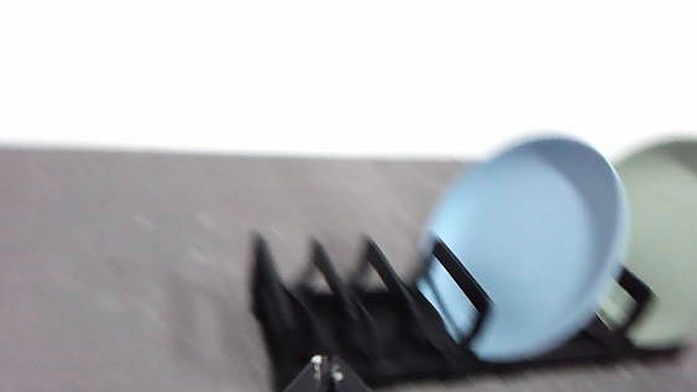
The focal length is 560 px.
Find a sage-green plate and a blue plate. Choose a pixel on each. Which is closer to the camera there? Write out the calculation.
Sage-green plate: pixel (667, 176), depth ≈ 55.1 cm
Blue plate: pixel (533, 219), depth ≈ 49.8 cm
Comparison: 49.8 < 55.1
Closer to the camera: blue plate
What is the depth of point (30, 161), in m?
0.70
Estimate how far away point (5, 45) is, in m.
0.67
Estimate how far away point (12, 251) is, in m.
0.54
